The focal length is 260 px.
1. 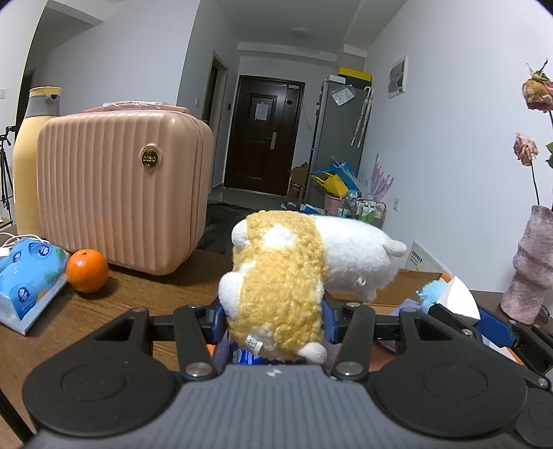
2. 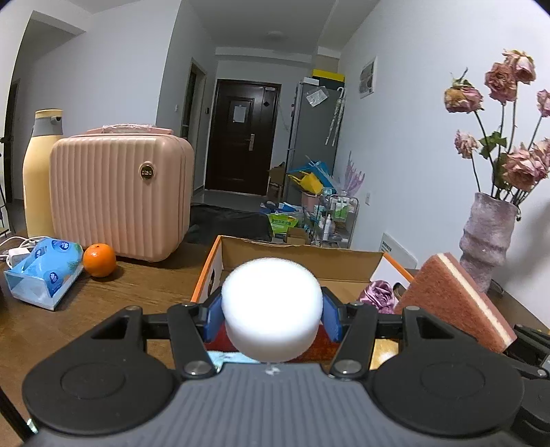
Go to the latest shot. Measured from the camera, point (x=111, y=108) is 222.3 cm away.
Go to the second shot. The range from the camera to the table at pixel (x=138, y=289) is 37.5 cm.
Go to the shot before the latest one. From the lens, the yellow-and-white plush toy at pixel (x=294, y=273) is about 12.8 cm away.
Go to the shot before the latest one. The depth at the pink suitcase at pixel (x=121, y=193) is 30.4 cm.
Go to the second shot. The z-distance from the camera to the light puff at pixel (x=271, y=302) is 12.0 cm.
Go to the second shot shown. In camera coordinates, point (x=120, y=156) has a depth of 37.5 cm.
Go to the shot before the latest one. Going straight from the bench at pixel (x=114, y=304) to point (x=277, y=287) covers 27.4 cm.
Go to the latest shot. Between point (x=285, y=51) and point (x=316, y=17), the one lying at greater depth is point (x=285, y=51).
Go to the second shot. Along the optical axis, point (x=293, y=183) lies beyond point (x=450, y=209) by 204.9 cm.
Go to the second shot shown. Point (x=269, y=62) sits 400.0 cm from the camera.
